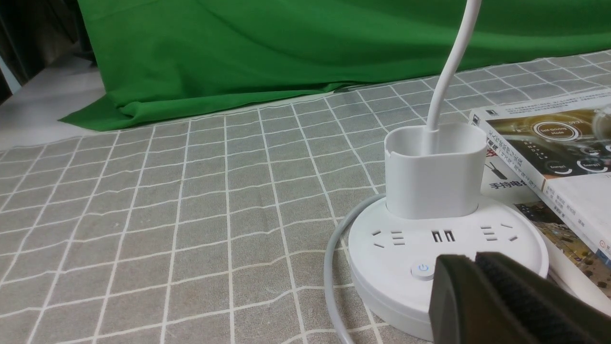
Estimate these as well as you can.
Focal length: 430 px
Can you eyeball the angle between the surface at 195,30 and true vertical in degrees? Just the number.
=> 2
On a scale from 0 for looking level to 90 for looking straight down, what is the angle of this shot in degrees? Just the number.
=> 32
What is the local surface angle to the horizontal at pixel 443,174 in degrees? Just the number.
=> 89
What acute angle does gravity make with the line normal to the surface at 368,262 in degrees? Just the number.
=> 11
